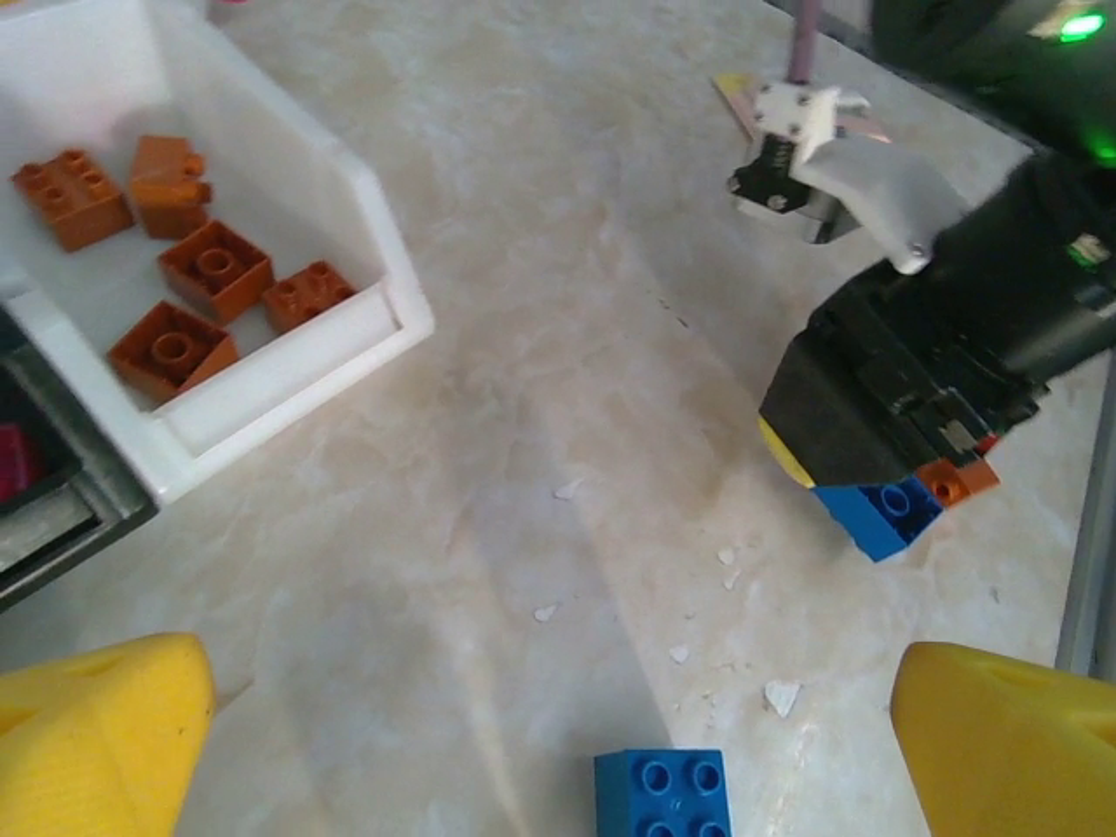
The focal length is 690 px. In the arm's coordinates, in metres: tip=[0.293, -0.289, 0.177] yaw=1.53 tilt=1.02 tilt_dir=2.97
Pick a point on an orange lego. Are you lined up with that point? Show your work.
Orange lego: pixel (316, 288)
Going straight down, the gripper lands at: (452, 776)
Gap right in the picture: about -0.072 m
Gap up in the picture: about 0.179 m
Picture right, in the arm's axes = (cos(yaw), sin(yaw)) = (cos(1.53), sin(1.53)) = (0.041, 0.999)
Picture up, in the arm's axes = (-sin(yaw), cos(yaw)) = (-0.999, 0.041)
Move = gap right * picture right + gap up * picture up = -0.072 * (0.041, 0.999) + 0.179 * (-0.999, 0.041) = (-0.182, -0.065) m
New position = tip + move = (0.293, -0.289) + (-0.182, -0.065) = (0.111, -0.354) m
Length of the move = sqrt((-0.182)^2 + (-0.065)^2) = 0.193 m
Lined up (within 0.02 m)? 0.193 >= 0.02, so no
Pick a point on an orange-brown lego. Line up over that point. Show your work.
Orange-brown lego: pixel (72, 192)
Going straight down, the gripper lands at: (452, 776)
Gap right in the picture: about -0.178 m
Gap up in the picture: about 0.213 m
Picture right, in the arm's axes = (cos(yaw), sin(yaw)) = (cos(1.53), sin(1.53)) = (0.041, 0.999)
Picture up, in the arm's axes = (-sin(yaw), cos(yaw)) = (-0.999, 0.041)
Move = gap right * picture right + gap up * picture up = -0.178 * (0.041, 0.999) + 0.213 * (-0.999, 0.041) = (-0.220, -0.169) m
New position = tip + move = (0.293, -0.289) + (-0.220, -0.169) = (0.073, -0.458) m
Length of the move = sqrt((-0.220)^2 + (-0.169)^2) = 0.277 m
Lined up already (within 0.02 m)? 0.277 >= 0.02, so no
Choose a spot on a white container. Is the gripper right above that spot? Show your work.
White container: pixel (98, 74)
Going straight down, the gripper lands at: (452, 776)
Gap right in the picture: about -0.171 m
Gap up in the picture: about 0.252 m
Picture right, in the arm's axes = (cos(yaw), sin(yaw)) = (cos(1.53), sin(1.53)) = (0.041, 0.999)
Picture up, in the arm's axes = (-sin(yaw), cos(yaw)) = (-0.999, 0.041)
Move = gap right * picture right + gap up * picture up = -0.171 * (0.041, 0.999) + 0.252 * (-0.999, 0.041) = (-0.259, -0.160) m
New position = tip + move = (0.293, -0.289) + (-0.259, -0.160) = (0.034, -0.449) m
Length of the move = sqrt((-0.259)^2 + (-0.160)^2) = 0.304 m
Lined up (within 0.02 m)? 0.304 >= 0.02, so no
